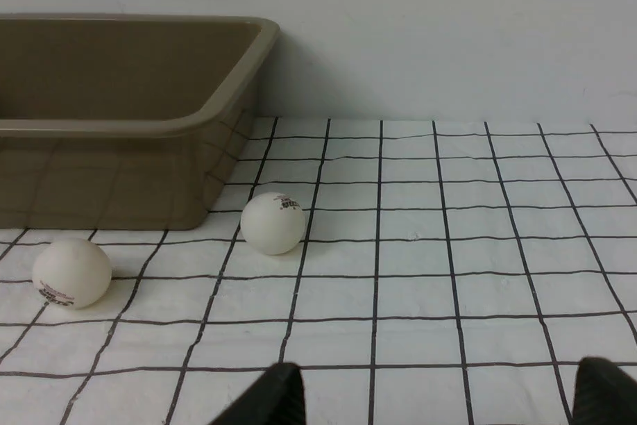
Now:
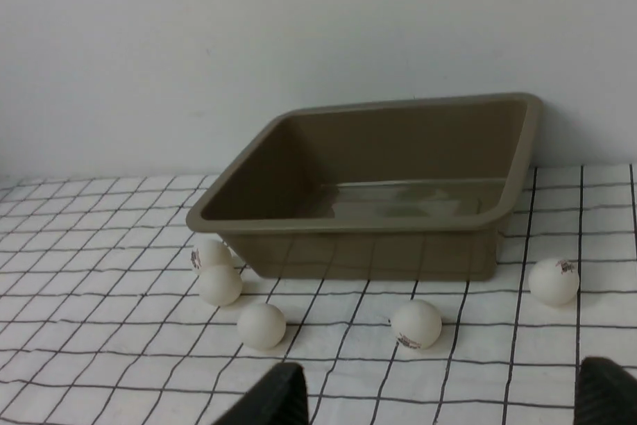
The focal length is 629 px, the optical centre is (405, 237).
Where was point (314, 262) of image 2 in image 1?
out of view
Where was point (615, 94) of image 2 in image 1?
[363, 34]
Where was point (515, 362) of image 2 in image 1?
[209, 320]
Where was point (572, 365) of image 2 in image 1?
[283, 320]
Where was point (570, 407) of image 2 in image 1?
[271, 368]
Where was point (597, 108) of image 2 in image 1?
[345, 51]
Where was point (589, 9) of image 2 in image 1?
out of view
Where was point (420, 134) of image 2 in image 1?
[127, 59]
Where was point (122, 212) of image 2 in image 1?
out of view
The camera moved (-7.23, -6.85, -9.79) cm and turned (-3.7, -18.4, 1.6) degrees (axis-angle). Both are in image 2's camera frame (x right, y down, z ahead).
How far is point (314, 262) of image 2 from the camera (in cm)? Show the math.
In image 1: out of view, so can't triangulate
Estimated depth ≈ 56.6 cm
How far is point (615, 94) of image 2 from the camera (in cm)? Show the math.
In image 1: (363, 34)
Lens distortion: small
With the camera's turn undone = (363, 34) rotated by (3.7, 18.4, -1.6) degrees = (563, -21)
Shift in y = -21 - 94 = -115 px
Pixels from centre = -21 - 237 = -258 px
Depth = (focal length × move down - pixels from centre × move ahead) / shift = (629 × (-6.85) - (-258) × (-9.79)) / (-115) = (-4308.65 - 2525.82) / (-115) = -6834.47 / (-115) = 59.4 cm
